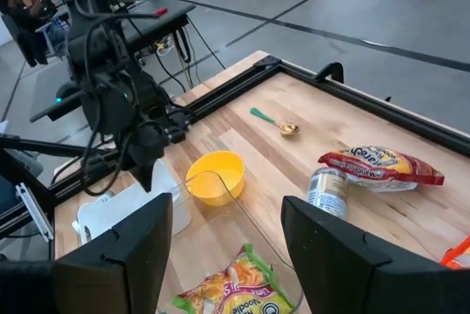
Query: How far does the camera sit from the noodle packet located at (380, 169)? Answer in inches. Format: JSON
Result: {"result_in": 15.8}
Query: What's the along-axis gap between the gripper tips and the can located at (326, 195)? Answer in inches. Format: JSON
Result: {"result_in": 10.9}
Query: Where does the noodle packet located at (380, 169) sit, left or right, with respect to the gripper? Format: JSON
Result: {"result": "right"}
